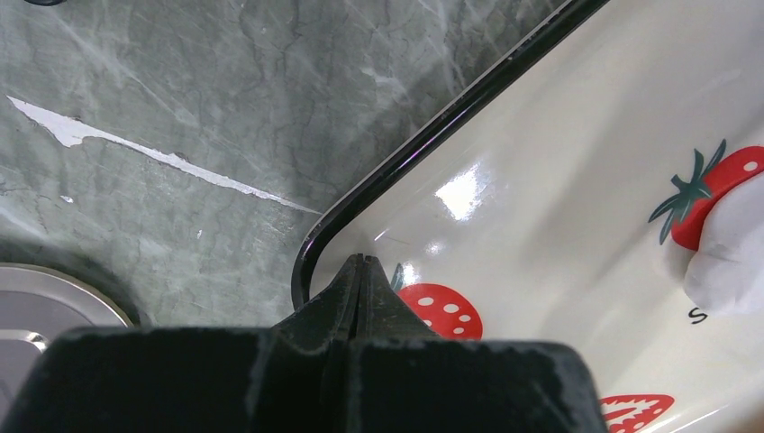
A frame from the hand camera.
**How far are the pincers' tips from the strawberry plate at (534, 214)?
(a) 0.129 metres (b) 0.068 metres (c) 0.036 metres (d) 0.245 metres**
b

